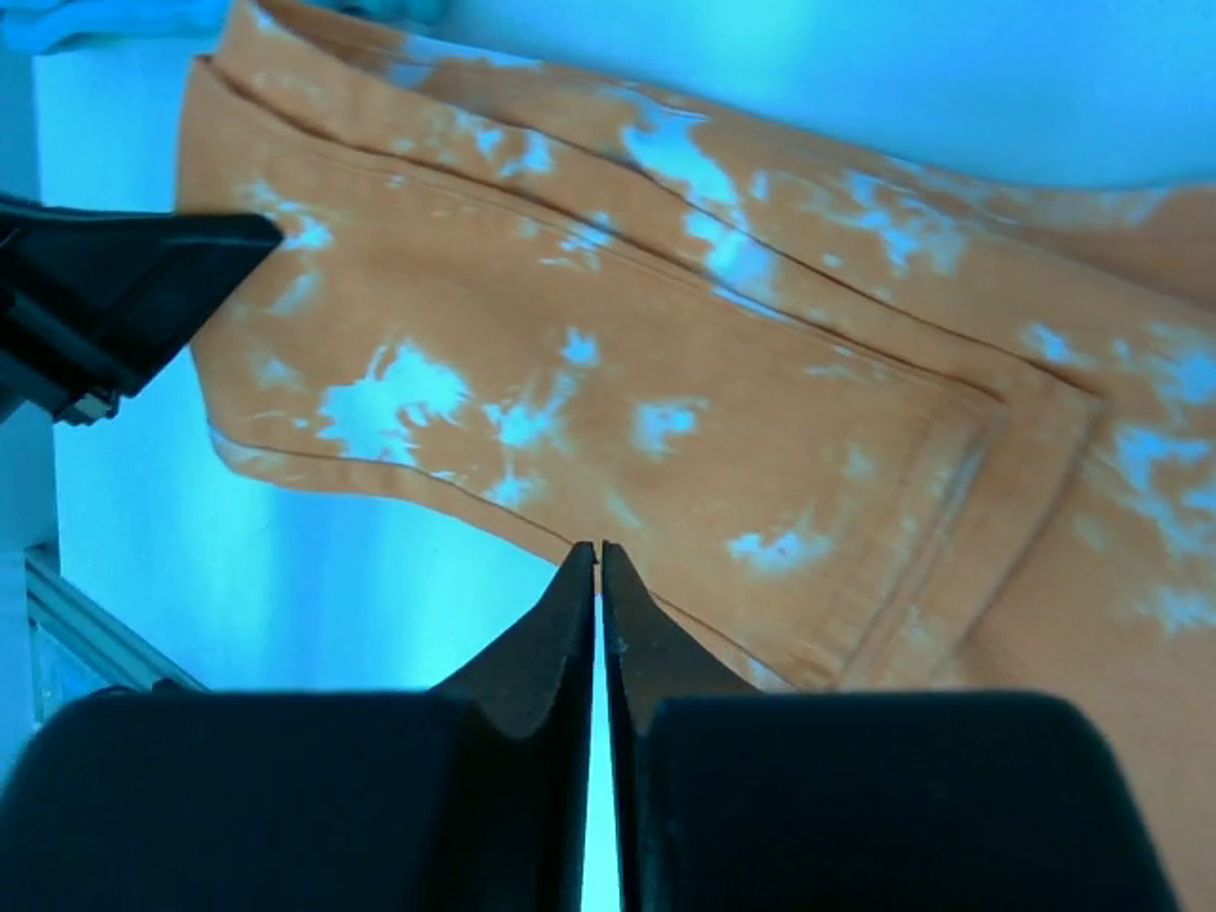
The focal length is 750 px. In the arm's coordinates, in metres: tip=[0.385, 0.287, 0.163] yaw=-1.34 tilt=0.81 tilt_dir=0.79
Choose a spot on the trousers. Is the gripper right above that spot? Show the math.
Trousers: pixel (665, 361)
Going straight down, the gripper lands at: (786, 447)
Error right in the picture ≈ -0.047 m
Error up in the picture ≈ 0.030 m
Picture right, in the arm's axes = (cos(yaw), sin(yaw)) = (cos(-1.34), sin(-1.34)) = (0.229, -0.973)
Picture up, in the arm's axes = (-sin(yaw), cos(yaw)) = (0.973, 0.229)
Move = error right × picture right + error up × picture up = -0.047 × (0.229, -0.973) + 0.030 × (0.973, 0.229) = (0.018, 0.053) m
Target = tip + move = (0.385, 0.287) + (0.018, 0.053) = (0.403, 0.340) m
Distance to move = √(0.018² + 0.053²) = 0.056 m
Lined up (within 0.02 m)? 0.056 ≥ 0.02, so no
